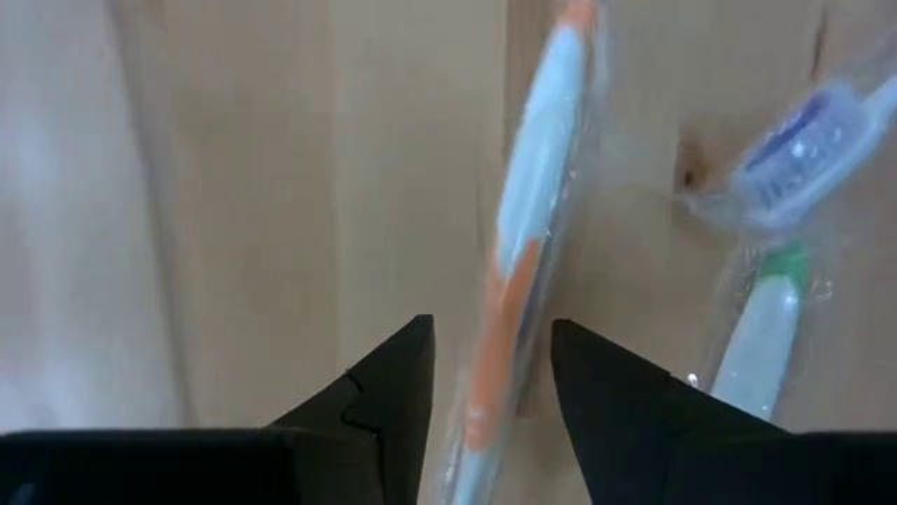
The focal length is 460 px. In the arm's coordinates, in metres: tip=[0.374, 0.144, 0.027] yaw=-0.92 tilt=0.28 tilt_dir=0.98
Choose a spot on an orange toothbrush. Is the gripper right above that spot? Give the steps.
Orange toothbrush: at (526, 239)
Spot straight below the gripper: (494, 322)
Offset right in the picture ~ 0.008 m
Offset up in the picture ~ 0.023 m
Picture right, in the arm's axes = (cos(yaw), sin(yaw)) = (cos(-0.92), sin(-0.92)) = (0.606, -0.796)
Picture up, in the arm's axes = (-sin(yaw), cos(yaw)) = (0.796, 0.606)
Move = offset right * picture right + offset up * picture up = 0.008 * (0.606, -0.796) + 0.023 * (0.796, 0.606) = (0.023, 0.008) m
New position = tip + move = (0.374, 0.144) + (0.023, 0.008) = (0.397, 0.152) m
Length of the move = sqrt(0.023**2 + 0.008**2) = 0.024 m
Lined up (within 0.02 m)? 0.024 >= 0.02, so no
